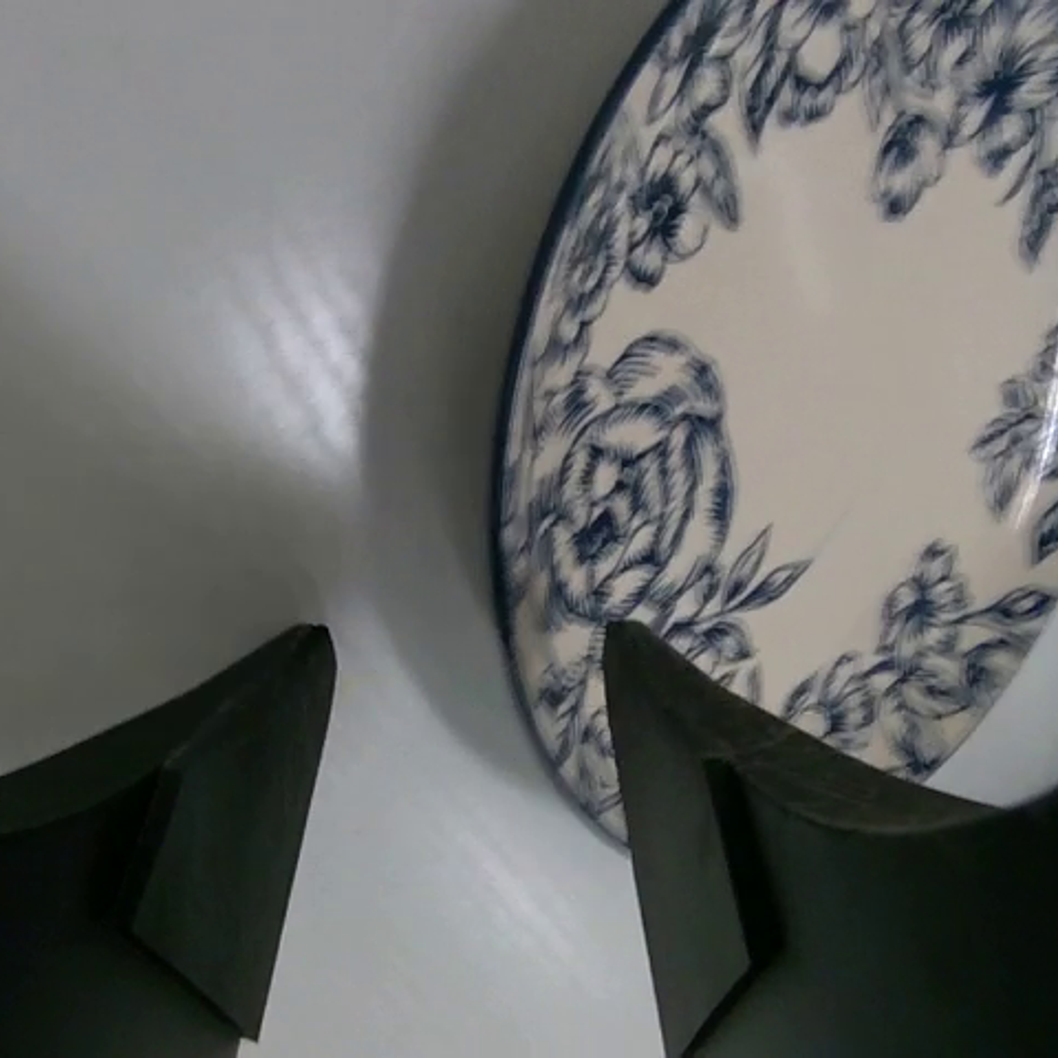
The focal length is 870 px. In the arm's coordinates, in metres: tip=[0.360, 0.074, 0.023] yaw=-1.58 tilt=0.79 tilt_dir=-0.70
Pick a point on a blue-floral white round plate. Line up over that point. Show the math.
Blue-floral white round plate: at (838, 331)
Where the gripper would land: (417, 609)
Gap right in the picture ≈ 0.105 m
Gap up in the picture ≈ 0.046 m
Picture right, in the arm's axes = (cos(yaw), sin(yaw)) = (cos(-1.58), sin(-1.58)) = (-0.009, -1.000)
Picture up, in the arm's axes = (-sin(yaw), cos(yaw)) = (1.000, -0.009)
Move = gap right · picture right + gap up · picture up = 0.105 · (-0.009, -1.000) + 0.046 · (1.000, -0.009) = (0.045, -0.105) m
Target = tip + move = (0.360, 0.074) + (0.045, -0.105) = (0.405, -0.031) m
Distance to move = √(0.045² + (-0.105)²) = 0.114 m
Lined up before the move (within 0.02 m)? 0.114 ≥ 0.02, so no
